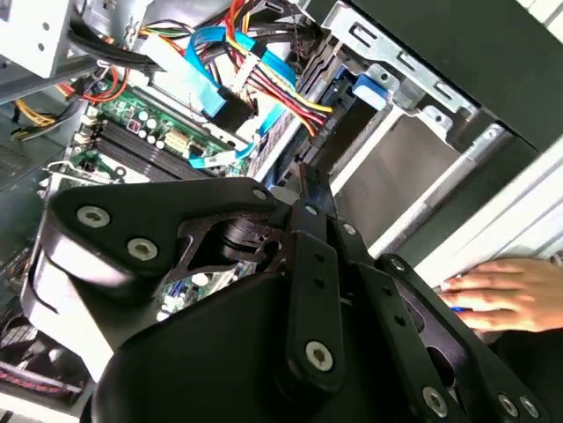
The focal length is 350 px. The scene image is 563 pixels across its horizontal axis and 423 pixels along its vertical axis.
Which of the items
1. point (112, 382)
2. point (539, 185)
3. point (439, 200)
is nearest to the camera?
point (112, 382)

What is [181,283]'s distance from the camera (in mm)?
427

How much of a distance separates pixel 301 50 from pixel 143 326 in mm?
250

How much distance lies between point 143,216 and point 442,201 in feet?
0.512

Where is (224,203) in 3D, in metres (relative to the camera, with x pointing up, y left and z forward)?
(0.002, 0.016, 0.100)

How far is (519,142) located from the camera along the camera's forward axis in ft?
0.533

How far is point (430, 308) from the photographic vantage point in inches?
4.23

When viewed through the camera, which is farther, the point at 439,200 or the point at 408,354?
the point at 439,200

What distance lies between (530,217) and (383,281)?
381 millimetres

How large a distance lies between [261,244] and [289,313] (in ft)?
0.148

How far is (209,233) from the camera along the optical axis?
10.8cm

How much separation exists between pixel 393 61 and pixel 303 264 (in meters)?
0.110

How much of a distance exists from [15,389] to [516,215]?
523mm

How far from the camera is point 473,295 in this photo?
39.6 cm

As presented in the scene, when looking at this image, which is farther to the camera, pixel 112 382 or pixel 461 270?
pixel 461 270

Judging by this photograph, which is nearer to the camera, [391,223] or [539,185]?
[391,223]

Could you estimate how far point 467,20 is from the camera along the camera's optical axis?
138 mm

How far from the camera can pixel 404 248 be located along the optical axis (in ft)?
0.646

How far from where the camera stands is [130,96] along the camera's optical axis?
1.028 feet

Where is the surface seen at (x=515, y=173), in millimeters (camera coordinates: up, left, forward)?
(18, -116, 170)

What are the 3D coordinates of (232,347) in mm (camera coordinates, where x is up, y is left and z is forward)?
(-26, 9, 67)

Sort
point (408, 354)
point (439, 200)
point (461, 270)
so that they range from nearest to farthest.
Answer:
point (408, 354), point (439, 200), point (461, 270)

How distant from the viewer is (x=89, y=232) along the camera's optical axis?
6.8cm
